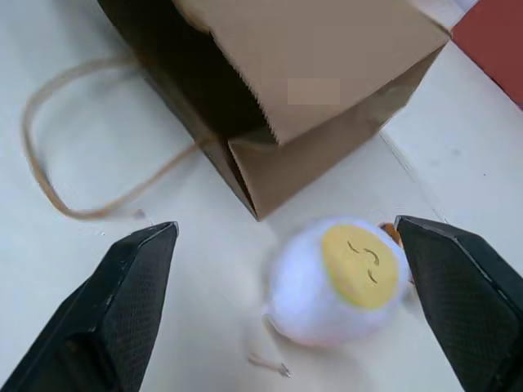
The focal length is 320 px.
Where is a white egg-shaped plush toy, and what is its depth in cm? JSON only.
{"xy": [340, 273], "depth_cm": 15.5}
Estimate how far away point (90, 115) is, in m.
0.21
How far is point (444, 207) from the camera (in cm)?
27.3
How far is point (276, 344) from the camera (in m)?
0.17
